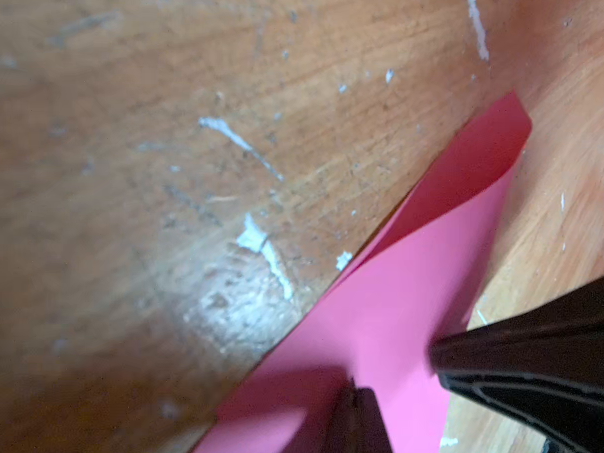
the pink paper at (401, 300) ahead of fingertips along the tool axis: 2.4 centimeters
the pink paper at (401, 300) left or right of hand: Right
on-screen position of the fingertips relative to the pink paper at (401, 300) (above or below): Below
